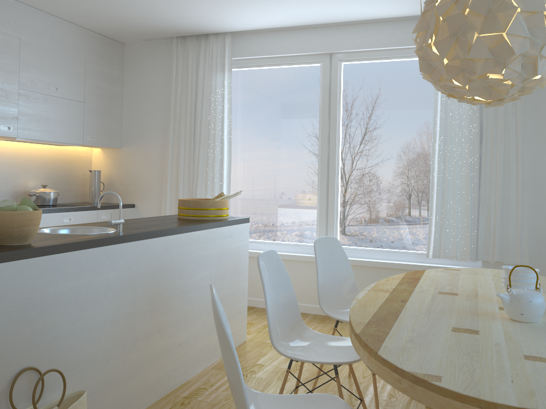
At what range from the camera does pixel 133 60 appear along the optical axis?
222 inches

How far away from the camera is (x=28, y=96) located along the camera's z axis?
4.49 meters

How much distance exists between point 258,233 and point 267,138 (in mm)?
958

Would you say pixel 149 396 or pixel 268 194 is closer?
pixel 149 396

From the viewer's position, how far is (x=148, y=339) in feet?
9.40

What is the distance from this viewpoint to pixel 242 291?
4.01 meters

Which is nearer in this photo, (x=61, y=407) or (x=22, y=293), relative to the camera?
(x=22, y=293)

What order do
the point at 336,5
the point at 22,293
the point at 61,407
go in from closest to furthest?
the point at 22,293
the point at 61,407
the point at 336,5

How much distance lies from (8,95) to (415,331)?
3874 millimetres

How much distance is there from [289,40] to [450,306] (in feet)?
11.3

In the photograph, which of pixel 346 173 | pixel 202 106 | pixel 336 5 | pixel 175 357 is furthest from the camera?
pixel 202 106

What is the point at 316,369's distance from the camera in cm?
353

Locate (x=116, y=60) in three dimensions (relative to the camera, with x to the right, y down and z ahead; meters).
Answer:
(-1.69, -1.55, 5.56)

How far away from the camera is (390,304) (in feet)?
7.42

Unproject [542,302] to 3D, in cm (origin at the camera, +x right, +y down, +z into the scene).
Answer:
(101, 37, 200)

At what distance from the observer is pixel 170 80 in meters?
5.40

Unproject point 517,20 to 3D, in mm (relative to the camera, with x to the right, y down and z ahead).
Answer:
(929, -699, 1960)

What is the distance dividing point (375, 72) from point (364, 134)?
583 millimetres

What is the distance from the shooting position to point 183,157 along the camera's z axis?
17.6 feet

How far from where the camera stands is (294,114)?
5091 millimetres

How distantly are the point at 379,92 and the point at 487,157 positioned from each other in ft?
3.67

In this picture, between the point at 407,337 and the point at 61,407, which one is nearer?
the point at 407,337

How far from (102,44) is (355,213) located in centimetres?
310
